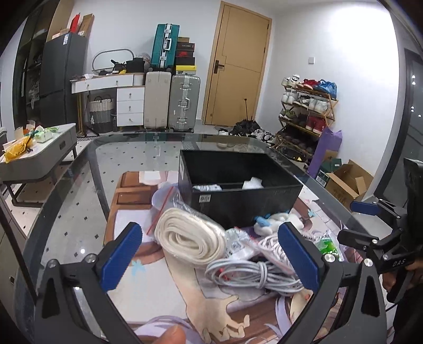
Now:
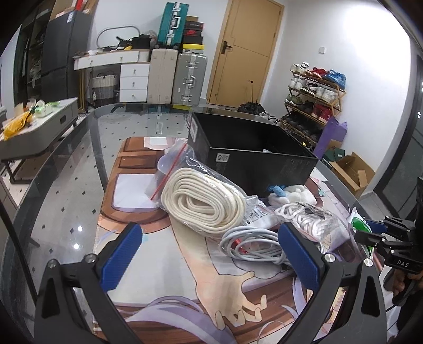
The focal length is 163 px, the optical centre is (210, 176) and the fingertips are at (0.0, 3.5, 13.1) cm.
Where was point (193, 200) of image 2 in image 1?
[181, 237]
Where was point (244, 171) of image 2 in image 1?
[227, 207]
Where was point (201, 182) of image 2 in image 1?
[186, 222]
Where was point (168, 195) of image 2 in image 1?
[160, 232]
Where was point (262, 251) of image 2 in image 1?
[245, 277]
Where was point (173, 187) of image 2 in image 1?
[163, 225]
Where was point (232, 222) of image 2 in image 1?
[214, 255]
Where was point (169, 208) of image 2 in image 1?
[161, 243]
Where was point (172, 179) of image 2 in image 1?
[163, 218]
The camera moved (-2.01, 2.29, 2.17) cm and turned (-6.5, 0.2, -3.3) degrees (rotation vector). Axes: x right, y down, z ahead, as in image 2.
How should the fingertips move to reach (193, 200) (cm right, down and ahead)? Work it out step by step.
Match in image 1: (181, 237)
Lens distortion: too large to triangulate
Estimated depth ≈ 15.9 cm
Right of the camera = (x - centre x) × depth / focal length = (193 - 210) × 15.9 / 163 = -1.7 cm
Down from the camera = (y - centre y) × depth / focal length = (200 - 176) × 15.9 / 163 = 2.3 cm
Offset = (right, down, depth) - fingertips = (-1.7, 2.3, 15.9) - (0.0, 3.5, 13.1) = (-1.7, -1.2, 2.8) cm
Between the fingers? no
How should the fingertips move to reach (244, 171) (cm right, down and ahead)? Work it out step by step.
Match in image 1: (227, 207)
Lens distortion: small
With the camera's turn undone = (227, 207) rotated by (6.5, -0.2, 3.3) degrees = (225, 189)
Disparity in x = 225 - 244 = -19 px
Pixels from centre = 225 - 210 = 15 px
Depth = (focal length × move right - pixels from centre × move ahead) / disparity = (163 × (-2.01) - 15 × 2.17) / (-19) = (-327.63 - 32.55) / (-19) = -360.18 / (-19) = 19.0 cm
Right of the camera = (x - centre x) × depth / focal length = (244 - 210) × 19.0 / 163 = 4.0 cm
Down from the camera = (y - centre y) × depth / focal length = (171 - 176) × 19.0 / 163 = -0.6 cm
Offset = (right, down, depth) - fingertips = (4.0, -0.6, 19.0) - (0.0, 3.5, 13.1) = (4.0, -4.1, 5.9) cm
Between the fingers? no
